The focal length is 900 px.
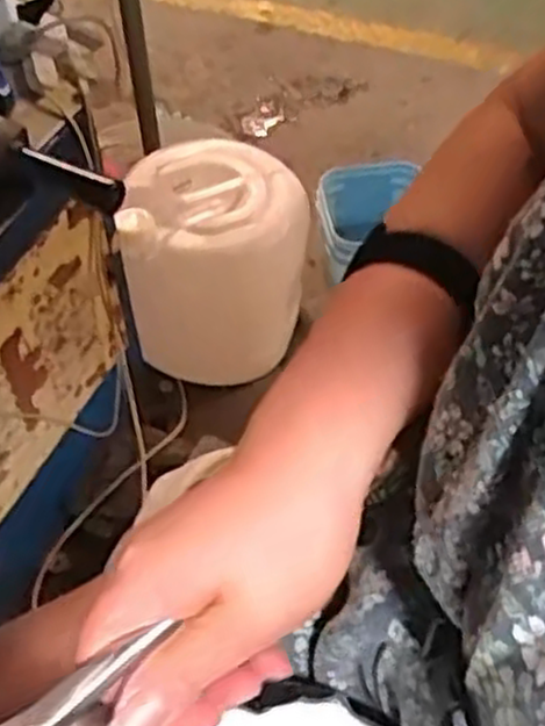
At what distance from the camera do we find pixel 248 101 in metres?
2.194

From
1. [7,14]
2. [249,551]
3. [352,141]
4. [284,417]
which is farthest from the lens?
[352,141]

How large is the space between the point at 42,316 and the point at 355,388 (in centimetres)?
79.0

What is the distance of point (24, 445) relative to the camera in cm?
114.2

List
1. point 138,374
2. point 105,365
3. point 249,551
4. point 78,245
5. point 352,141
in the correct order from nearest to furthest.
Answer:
point 249,551, point 78,245, point 105,365, point 138,374, point 352,141

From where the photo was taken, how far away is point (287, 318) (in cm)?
155.0

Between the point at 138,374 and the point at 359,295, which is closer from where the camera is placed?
the point at 359,295

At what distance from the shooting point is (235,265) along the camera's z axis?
1.409 m

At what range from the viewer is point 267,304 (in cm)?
149.2

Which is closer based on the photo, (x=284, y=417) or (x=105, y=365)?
(x=284, y=417)

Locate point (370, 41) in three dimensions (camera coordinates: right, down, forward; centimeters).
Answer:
(26.4, -87.2, 239.3)

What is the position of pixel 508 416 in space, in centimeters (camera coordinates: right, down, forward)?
(7.0, 1.6, 26.8)

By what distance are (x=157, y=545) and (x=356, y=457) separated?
0.081m

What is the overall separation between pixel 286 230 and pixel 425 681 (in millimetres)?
1092

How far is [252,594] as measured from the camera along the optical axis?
31.5cm

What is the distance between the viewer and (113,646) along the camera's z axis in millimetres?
323

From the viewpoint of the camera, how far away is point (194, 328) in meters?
1.492

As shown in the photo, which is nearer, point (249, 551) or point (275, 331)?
point (249, 551)

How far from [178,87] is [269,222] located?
920 millimetres

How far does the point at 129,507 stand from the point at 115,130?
99.0cm

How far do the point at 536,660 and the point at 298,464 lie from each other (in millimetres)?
115

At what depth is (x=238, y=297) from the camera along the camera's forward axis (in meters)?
1.463

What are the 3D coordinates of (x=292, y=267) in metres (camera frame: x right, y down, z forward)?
(0.032, -0.155, 1.451)
